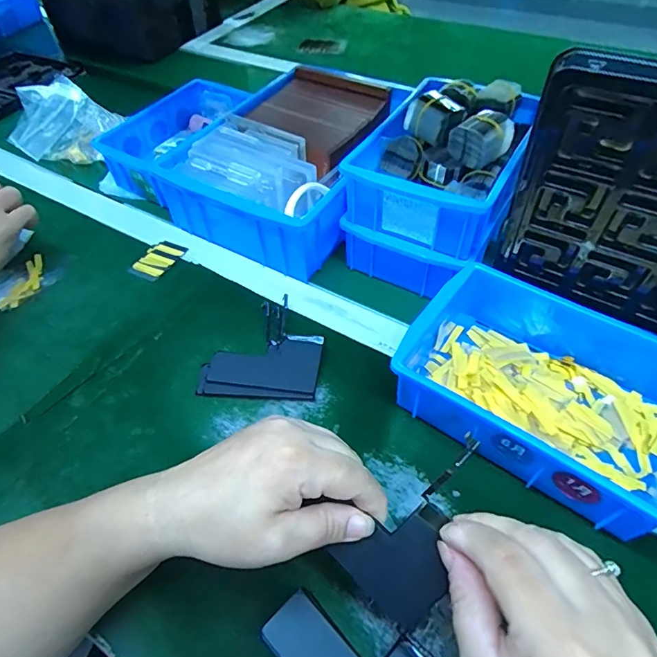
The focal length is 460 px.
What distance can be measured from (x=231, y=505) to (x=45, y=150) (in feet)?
2.146

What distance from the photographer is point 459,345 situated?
15.93 inches

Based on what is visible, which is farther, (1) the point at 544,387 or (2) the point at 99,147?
(2) the point at 99,147

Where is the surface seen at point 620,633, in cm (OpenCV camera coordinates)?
(10.1, 10.6, 16.0)

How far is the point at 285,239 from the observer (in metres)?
0.442

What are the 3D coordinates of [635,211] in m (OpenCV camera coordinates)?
(0.190, -0.072, 0.296)

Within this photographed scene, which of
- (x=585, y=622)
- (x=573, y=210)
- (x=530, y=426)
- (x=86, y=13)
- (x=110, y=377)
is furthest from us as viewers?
(x=86, y=13)

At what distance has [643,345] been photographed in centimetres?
35.6

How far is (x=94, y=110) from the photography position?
615mm

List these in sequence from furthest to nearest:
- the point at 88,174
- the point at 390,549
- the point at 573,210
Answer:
1. the point at 88,174
2. the point at 573,210
3. the point at 390,549

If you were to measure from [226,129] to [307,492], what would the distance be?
456mm

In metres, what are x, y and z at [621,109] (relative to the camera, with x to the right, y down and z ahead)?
(0.155, -0.116, 0.255)

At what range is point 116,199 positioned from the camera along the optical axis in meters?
0.594

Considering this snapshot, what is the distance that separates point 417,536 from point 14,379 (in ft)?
1.260

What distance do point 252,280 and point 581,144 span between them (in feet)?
1.025

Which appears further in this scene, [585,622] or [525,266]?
[525,266]

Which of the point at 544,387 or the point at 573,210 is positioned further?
the point at 544,387

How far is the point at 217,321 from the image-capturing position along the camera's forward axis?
43.8 cm

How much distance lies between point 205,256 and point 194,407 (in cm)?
20.0

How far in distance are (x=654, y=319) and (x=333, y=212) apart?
0.283 metres

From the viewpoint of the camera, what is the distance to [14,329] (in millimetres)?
454

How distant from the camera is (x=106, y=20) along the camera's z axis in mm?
864

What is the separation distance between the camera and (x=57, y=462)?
0.353 m
